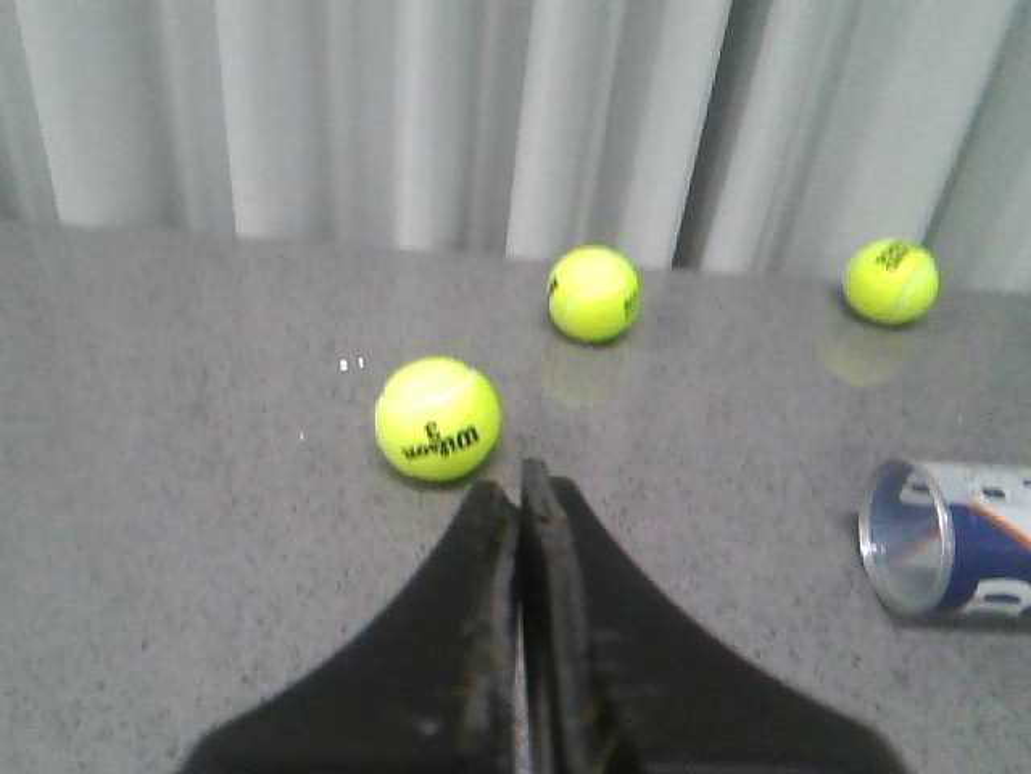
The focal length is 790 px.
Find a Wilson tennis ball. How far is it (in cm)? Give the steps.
Location: (893, 274)
Endpoints: (891, 239), (891, 324)
Apparent size = 324 − 239 = 85 px
Physical size ≈ 6.7 cm
Distance = focal length × physical size / apparent size = 790 × 6.7 / 85 = 62.3 cm
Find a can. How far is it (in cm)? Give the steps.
Location: (943, 524)
Endpoints: (944, 614), (946, 464)
Apparent size = √((946 − 944)² + (614 − 464)²) = 150 px
Physical size ≈ 6.9 cm
Distance = focal length × physical size / apparent size = 790 × 6.9 / 150 = 36.3 cm
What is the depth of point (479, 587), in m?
0.083
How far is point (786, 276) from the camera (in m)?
0.701
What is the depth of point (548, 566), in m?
0.089
